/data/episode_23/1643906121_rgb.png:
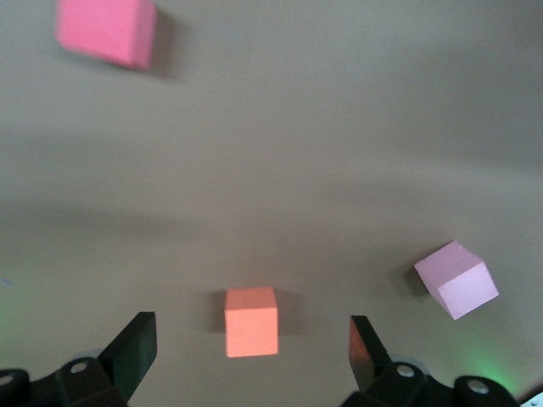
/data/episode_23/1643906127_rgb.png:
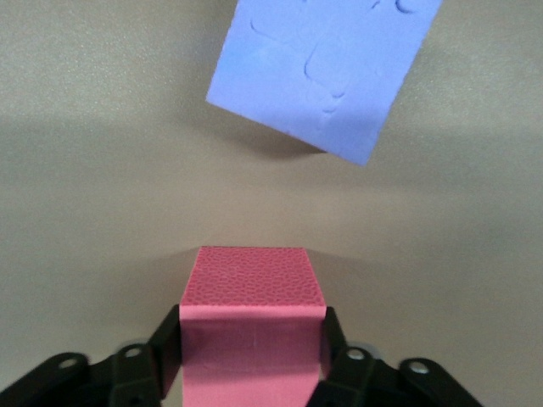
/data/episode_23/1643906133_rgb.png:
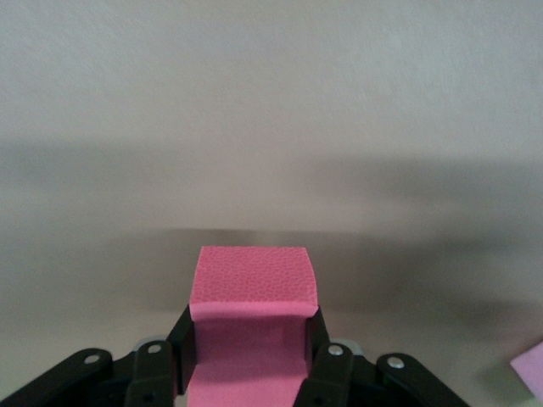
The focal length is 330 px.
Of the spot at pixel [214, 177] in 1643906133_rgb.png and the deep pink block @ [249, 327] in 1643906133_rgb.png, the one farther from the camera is the spot at pixel [214, 177] in 1643906133_rgb.png.
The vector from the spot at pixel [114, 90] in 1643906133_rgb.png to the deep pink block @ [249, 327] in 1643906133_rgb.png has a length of 0.18 m.
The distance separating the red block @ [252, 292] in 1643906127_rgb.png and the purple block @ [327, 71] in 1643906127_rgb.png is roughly 0.09 m.
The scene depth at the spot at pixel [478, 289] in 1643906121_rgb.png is 0.40 m.
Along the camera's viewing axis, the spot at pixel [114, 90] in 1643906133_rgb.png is 0.22 m out.
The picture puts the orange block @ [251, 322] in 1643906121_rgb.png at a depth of 0.38 m.
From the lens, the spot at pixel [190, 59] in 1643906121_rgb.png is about 0.34 m away.
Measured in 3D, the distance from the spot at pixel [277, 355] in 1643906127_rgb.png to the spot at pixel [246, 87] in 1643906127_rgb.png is 0.11 m.
